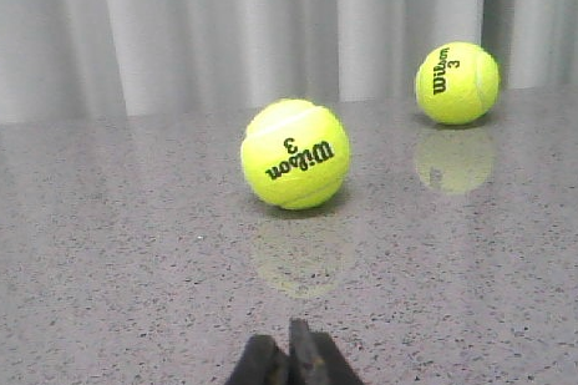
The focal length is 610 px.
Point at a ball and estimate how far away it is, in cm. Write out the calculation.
Pixel: (294, 153)
Endpoints: (241, 155), (350, 155)
Size in pixels = 350 - 241 = 109 px
True size ≈ 6.7 cm
Depth = focal length · true size / size in pixels = 610 · 6.7 / 109 = 37.5 cm
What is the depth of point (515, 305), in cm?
27.3
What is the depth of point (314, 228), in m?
0.36
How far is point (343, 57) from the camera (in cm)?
64.2
